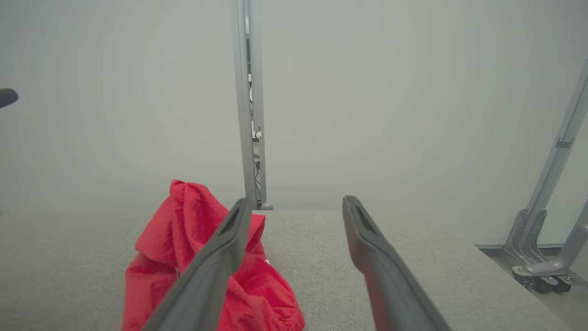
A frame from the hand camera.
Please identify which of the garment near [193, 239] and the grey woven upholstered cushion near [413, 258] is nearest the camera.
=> garment
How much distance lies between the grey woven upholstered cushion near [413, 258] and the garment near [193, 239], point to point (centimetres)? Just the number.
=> 31.4
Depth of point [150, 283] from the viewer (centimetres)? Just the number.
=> 21.7
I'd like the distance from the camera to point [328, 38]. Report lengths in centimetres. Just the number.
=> 61.0
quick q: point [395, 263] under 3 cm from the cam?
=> No.
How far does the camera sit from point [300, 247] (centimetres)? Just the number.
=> 35.8
